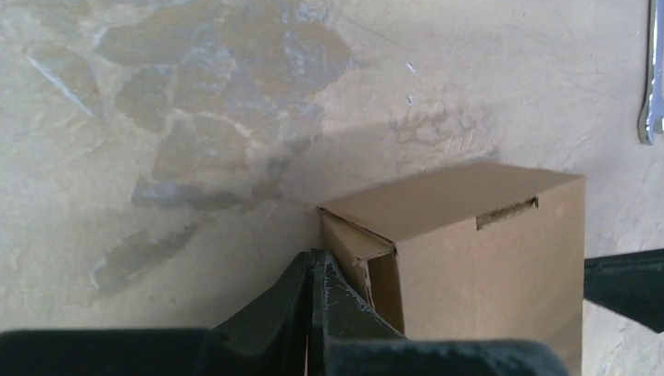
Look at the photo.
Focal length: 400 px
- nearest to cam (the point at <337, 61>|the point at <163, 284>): The point at <163, 284>
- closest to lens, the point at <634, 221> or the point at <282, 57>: The point at <282, 57>
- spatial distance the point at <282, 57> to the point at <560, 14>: 17.2 cm
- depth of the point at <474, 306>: 12.6 cm
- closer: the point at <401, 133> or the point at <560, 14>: The point at <401, 133>
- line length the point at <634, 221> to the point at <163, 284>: 34.1 cm
